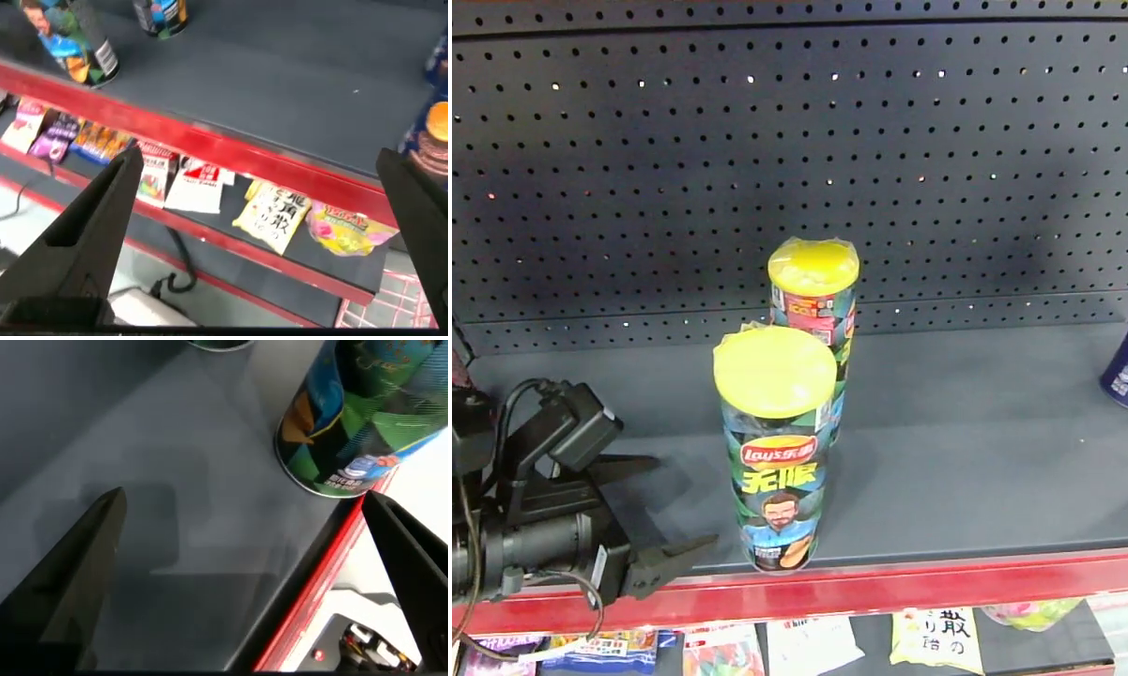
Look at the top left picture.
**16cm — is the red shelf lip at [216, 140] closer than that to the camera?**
No

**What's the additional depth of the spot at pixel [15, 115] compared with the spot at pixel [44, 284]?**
89.5cm

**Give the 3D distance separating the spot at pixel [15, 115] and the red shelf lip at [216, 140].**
88.8cm

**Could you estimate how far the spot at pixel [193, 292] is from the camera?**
113.8cm

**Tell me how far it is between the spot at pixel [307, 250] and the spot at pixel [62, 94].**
54.7cm

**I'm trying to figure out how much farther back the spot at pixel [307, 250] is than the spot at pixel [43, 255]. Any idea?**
60.1cm

